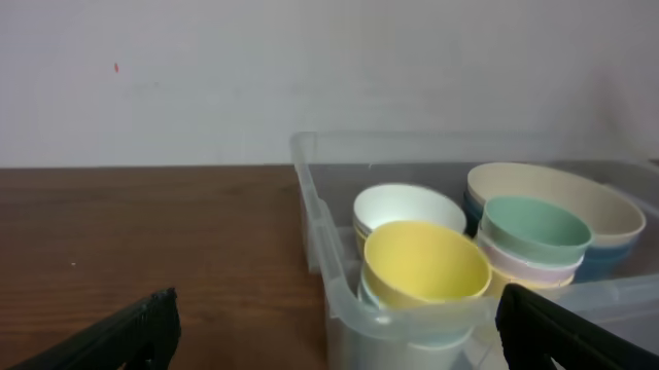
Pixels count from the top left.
the yellow rounded plastic cup at x=426, y=268 lateral position vs fingertips:
Right by 6.7 centimeters.
fingertips to the yellow rounded plastic cup at x=426, y=268 along approach axis:
11.3 centimeters.
